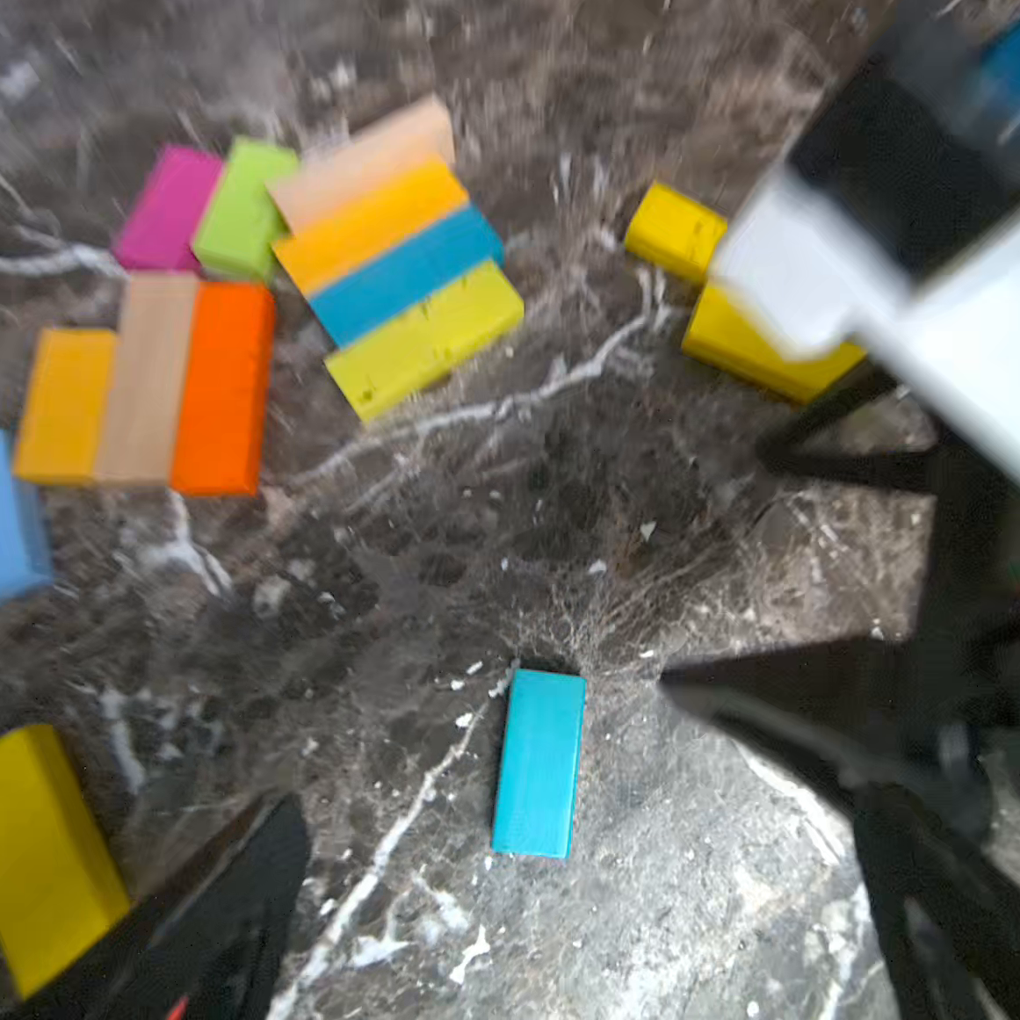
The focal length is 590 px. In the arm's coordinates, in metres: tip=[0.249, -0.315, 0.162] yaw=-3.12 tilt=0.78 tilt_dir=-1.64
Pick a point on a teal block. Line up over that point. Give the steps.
Teal block: at (538, 760)
Where the gripper would land: (540, 733)
Gap right in the image ≈ -0.001 m
Gap up in the image ≈ -0.009 m
Image right, in the arm's axes = (cos(yaw), sin(yaw)) = (cos(-3.12), sin(-3.12)) = (-1.000, -0.022)
Image up, in the arm's axes = (-sin(yaw), cos(yaw)) = (0.022, -1.000)
Move = gap right × image right + gap up × image up = -0.001 × (-1.000, -0.022) + (-0.009) × (0.022, -1.000) = (0.001, 0.009) m
Goal = tip + move = (0.249, -0.315) + (0.001, 0.009) = (0.250, -0.306) m
Distance to move = √(0.001² + 0.009²) = 0.009 m
Lined up before moving (within 0.02 m)? 0.009 < 0.02, so yes
